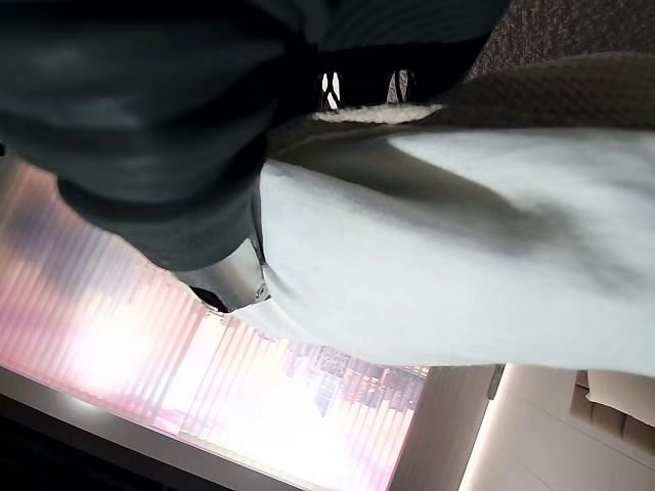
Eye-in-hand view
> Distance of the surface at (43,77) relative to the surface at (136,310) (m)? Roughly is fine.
1.6 m
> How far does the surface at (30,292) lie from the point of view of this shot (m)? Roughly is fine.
1.5 m
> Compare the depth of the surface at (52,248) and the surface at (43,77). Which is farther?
The surface at (52,248)
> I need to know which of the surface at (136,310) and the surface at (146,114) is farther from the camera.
The surface at (136,310)
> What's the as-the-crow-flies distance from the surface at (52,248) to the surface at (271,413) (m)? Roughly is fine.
1.3 m
